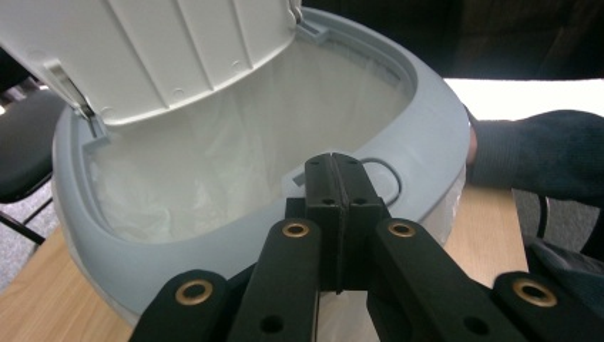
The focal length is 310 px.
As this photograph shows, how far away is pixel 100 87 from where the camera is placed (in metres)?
0.17

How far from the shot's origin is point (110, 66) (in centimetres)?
17.0

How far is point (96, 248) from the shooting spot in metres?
0.11

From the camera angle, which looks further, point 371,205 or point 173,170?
point 173,170

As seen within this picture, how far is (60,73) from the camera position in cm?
15.8

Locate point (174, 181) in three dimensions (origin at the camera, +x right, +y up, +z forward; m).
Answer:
(-0.105, -0.009, 0.256)

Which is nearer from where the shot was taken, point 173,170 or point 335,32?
point 335,32

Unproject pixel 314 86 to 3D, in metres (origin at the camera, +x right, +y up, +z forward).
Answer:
(0.011, 0.069, 0.251)

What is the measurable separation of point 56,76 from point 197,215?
0.520ft

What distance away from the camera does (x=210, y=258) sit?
4.13 inches

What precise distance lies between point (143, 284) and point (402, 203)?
0.10 metres

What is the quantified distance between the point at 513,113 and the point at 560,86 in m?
0.25

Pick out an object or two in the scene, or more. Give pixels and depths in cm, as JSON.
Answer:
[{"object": "white liner", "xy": [235, 156], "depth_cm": 29.4}]

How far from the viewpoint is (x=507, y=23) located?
102.7cm

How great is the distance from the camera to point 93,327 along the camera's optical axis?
342mm

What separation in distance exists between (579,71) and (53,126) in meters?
1.76

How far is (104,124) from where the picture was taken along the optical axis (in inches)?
6.84

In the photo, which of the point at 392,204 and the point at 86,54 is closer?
the point at 392,204
